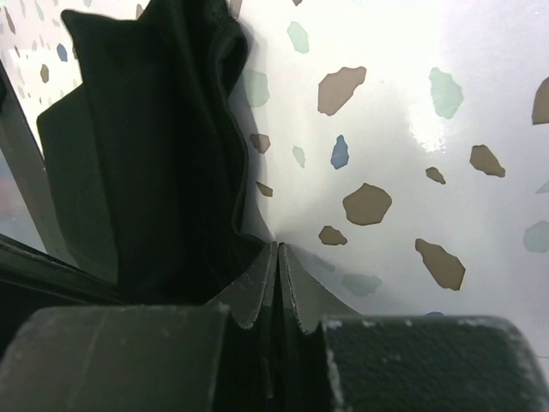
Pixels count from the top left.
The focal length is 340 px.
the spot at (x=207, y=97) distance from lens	14.1cm
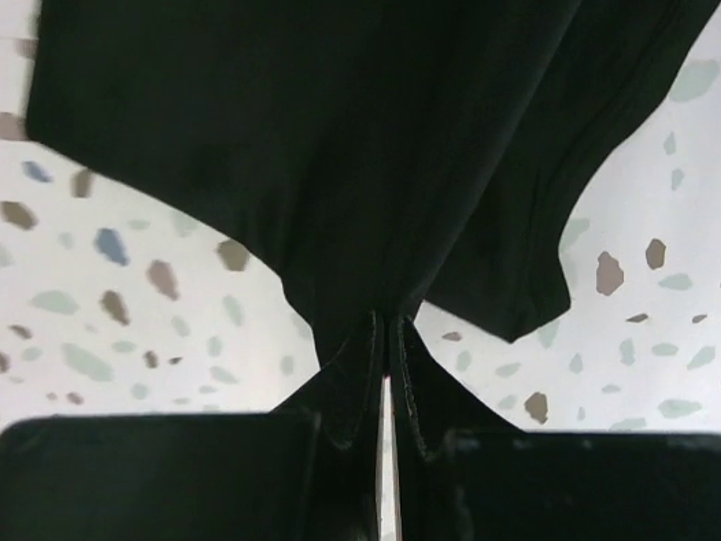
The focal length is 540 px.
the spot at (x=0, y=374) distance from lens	28.7cm
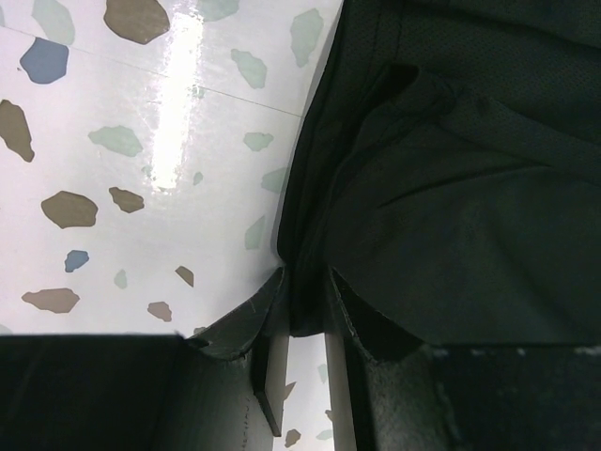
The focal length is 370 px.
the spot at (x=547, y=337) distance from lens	17.3cm
